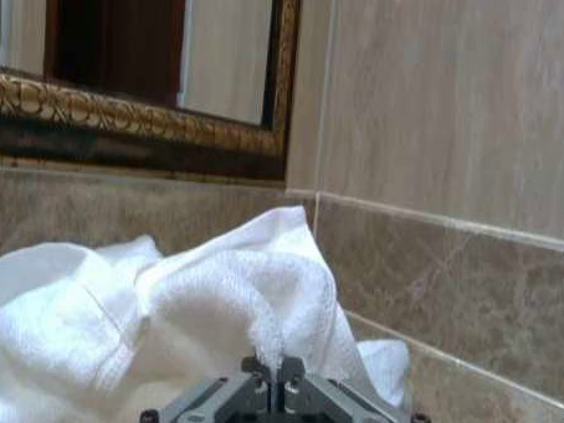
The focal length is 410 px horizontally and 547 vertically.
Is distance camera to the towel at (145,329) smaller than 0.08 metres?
no

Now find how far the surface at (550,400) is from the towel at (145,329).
0.386 metres

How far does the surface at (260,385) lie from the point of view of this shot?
0.168 metres

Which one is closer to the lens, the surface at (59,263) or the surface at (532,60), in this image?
the surface at (59,263)

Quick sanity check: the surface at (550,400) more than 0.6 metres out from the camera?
no

